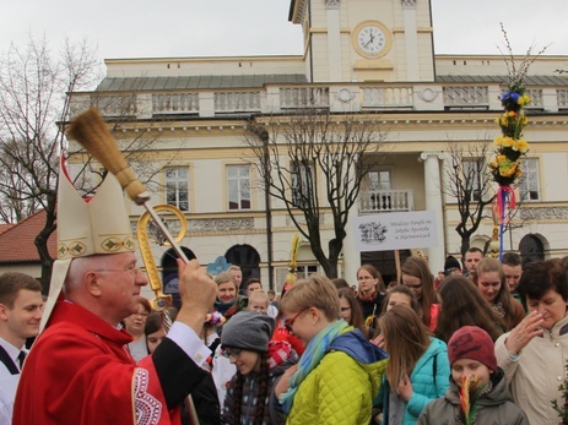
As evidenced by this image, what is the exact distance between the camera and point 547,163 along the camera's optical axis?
1252 inches

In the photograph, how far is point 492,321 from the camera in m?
5.09

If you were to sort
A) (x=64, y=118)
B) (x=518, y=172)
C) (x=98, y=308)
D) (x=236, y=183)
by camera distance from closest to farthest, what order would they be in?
(x=98, y=308) → (x=518, y=172) → (x=64, y=118) → (x=236, y=183)

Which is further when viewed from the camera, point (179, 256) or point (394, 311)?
point (394, 311)

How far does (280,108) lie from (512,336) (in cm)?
2763

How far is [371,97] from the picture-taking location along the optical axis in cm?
3075

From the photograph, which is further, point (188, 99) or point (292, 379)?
point (188, 99)

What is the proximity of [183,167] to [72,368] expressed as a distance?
95.9 feet

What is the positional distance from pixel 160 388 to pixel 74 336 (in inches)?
14.9

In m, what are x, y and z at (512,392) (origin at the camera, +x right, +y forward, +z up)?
(1.31, 3.99, -1.04)

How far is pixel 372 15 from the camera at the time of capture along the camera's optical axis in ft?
111

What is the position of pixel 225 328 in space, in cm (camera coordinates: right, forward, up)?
(-39, 474, -77)

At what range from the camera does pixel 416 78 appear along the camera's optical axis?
1315 inches

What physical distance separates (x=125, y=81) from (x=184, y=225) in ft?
109

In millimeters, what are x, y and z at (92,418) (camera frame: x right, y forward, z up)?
(-659, 2512, -714)

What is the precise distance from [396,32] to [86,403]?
33.1 meters

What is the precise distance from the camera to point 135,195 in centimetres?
299

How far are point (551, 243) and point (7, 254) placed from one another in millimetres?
26447

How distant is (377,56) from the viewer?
3366 centimetres

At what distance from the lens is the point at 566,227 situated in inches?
1245

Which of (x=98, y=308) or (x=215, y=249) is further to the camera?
(x=215, y=249)

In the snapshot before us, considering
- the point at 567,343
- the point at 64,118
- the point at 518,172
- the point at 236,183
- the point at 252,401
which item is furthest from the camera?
the point at 236,183

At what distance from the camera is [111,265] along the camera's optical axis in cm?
288
